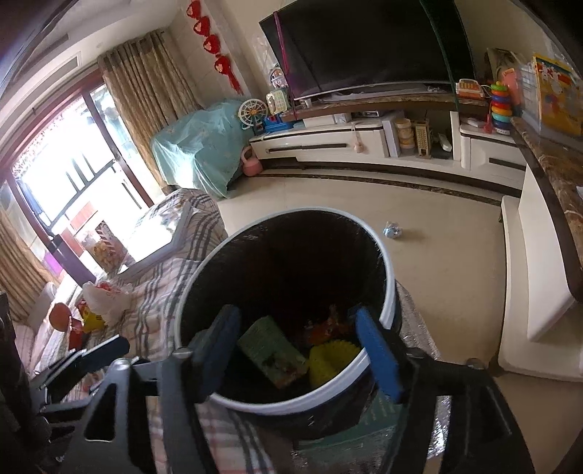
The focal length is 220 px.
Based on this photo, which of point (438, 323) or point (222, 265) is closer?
point (222, 265)

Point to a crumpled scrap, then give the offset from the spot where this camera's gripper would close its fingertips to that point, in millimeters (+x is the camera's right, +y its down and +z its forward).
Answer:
(392,230), offset (373, -113, 690)

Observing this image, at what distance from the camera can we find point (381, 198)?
3.399 ft

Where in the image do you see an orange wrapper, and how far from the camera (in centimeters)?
(324, 328), 28.4 centimeters

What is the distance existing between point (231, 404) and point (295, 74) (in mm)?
1669

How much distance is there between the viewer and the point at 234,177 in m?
1.823

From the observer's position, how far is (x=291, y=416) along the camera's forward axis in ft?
0.391

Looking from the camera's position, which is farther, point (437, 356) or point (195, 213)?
point (195, 213)

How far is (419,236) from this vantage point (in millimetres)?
785

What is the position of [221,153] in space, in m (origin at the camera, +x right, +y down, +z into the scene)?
(-0.601, -0.777, 1.616)

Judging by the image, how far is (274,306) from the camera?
28.7cm

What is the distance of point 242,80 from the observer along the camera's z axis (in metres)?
1.526

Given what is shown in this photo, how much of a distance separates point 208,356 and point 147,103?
2811 millimetres

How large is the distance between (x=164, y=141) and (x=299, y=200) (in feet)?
5.246

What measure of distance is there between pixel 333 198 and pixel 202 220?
90.1 centimetres

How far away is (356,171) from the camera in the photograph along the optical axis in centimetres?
129.0

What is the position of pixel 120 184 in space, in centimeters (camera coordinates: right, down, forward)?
(-295.9, -110.8, 280.2)

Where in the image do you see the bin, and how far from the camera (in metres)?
[386,292], 0.137 metres

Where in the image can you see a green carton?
[270,350]

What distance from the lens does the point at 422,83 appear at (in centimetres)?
78.9
